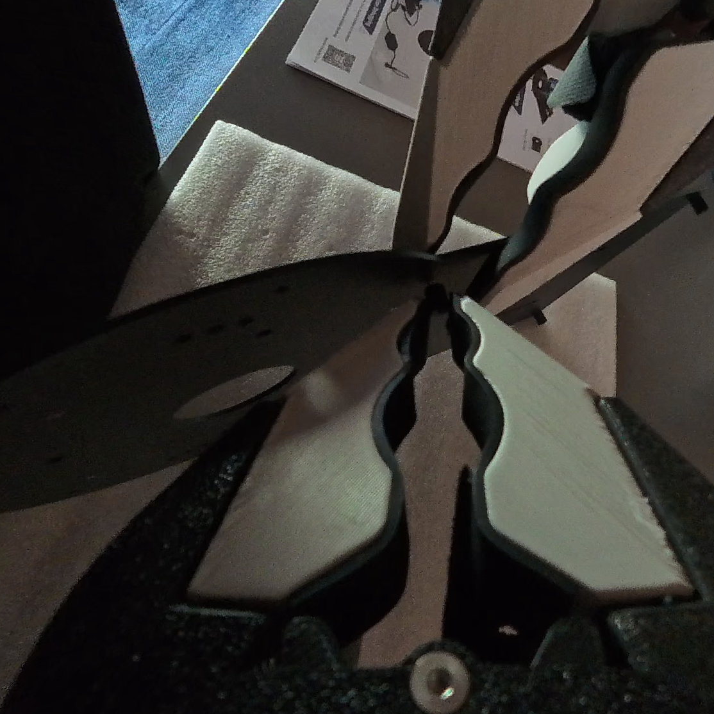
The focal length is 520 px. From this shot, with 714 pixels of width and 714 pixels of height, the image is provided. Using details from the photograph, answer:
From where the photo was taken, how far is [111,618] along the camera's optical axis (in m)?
0.068

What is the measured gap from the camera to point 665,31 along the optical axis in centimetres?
12.8

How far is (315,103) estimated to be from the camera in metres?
0.355

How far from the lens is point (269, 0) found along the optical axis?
6.676ft

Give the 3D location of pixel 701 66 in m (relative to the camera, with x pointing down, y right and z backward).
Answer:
(-0.072, 0.085, -0.114)

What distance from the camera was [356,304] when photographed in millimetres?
142

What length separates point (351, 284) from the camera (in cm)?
12.8

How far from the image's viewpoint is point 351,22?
397 millimetres

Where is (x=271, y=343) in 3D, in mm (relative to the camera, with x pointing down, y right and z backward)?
(-4, -20, -140)

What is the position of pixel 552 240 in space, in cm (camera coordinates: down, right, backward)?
(-3.3, 5.5, -13.6)

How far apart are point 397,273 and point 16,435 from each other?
0.089 metres

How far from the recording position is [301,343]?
151mm

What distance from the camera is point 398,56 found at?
394 mm
